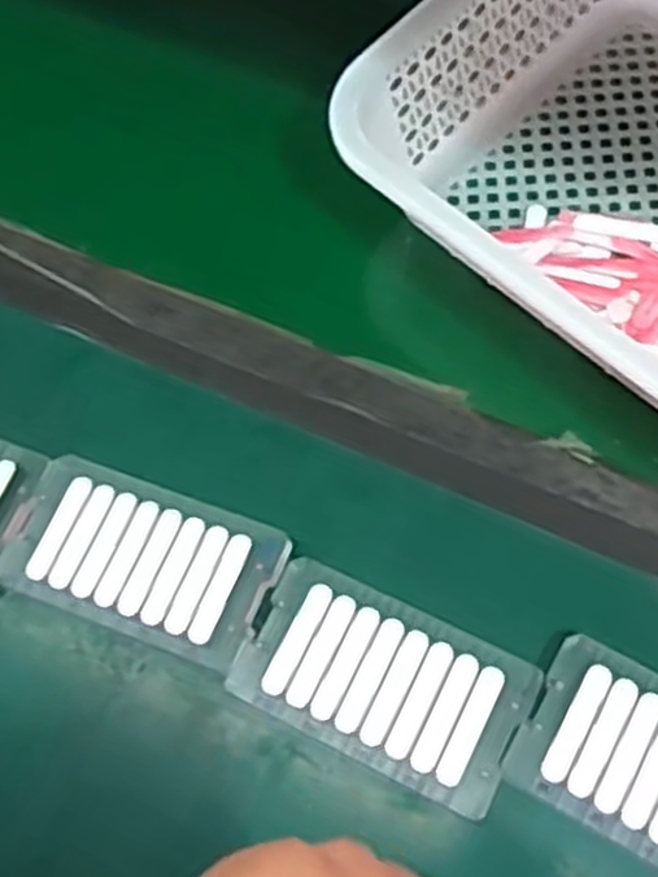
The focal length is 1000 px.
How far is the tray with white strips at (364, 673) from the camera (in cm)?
43.1
